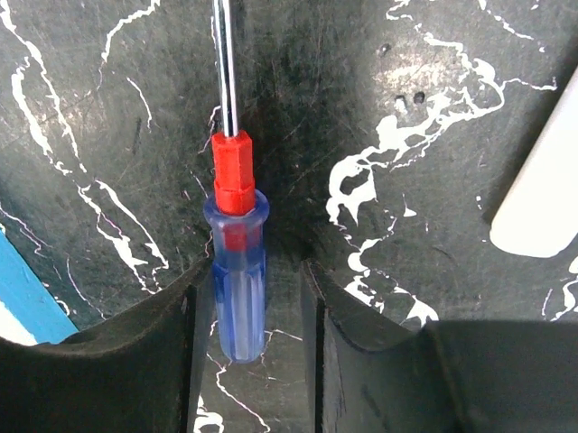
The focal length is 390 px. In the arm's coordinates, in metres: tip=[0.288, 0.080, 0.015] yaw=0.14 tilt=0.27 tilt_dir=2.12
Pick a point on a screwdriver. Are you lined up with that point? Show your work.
Screwdriver: at (237, 207)
Spot straight below the gripper: (255, 266)
Offset right in the image ≈ -0.003 m
Offset up in the image ≈ 0.035 m
Image right, in the arm's axes = (cos(yaw), sin(yaw)) = (cos(0.14), sin(0.14)) = (0.990, 0.140)
Image up, in the arm's axes = (-sin(yaw), cos(yaw)) = (-0.140, 0.990)
Move = offset right * image right + offset up * image up = -0.003 * (0.990, 0.140) + 0.035 * (-0.140, 0.990) = (-0.008, 0.034) m
Target = tip + move = (0.288, 0.080) + (-0.008, 0.034) = (0.280, 0.114) m
Distance to move = sqrt((-0.008)^2 + 0.034^2) = 0.035 m
Lined up (within 0.02 m)? 0.035 >= 0.02, so no
